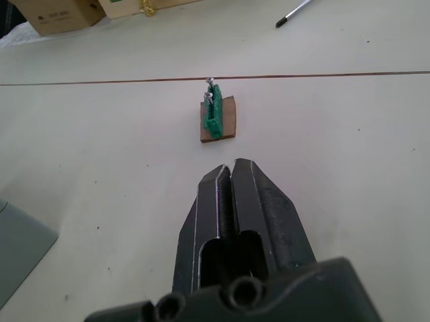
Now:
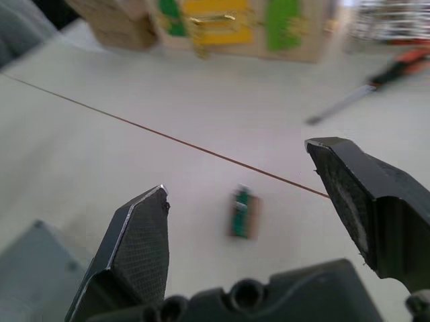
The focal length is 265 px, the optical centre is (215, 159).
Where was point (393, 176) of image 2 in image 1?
on the gripper
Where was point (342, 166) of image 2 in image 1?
on the gripper
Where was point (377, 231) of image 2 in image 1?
on the gripper
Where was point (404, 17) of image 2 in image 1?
out of view
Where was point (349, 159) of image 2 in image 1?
on the gripper
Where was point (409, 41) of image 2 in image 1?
out of view
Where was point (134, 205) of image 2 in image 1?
on the gripper
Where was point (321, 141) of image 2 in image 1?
on the gripper
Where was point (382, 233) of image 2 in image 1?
on the gripper
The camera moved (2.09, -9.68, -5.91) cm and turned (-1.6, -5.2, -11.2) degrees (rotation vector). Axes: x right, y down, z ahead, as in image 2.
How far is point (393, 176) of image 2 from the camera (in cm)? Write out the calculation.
In image 1: it moves with the camera, so can't triangulate
Estimated depth ≈ 6.5 cm
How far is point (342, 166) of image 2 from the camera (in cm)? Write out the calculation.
In image 1: it moves with the camera, so can't triangulate
Estimated depth ≈ 7.3 cm
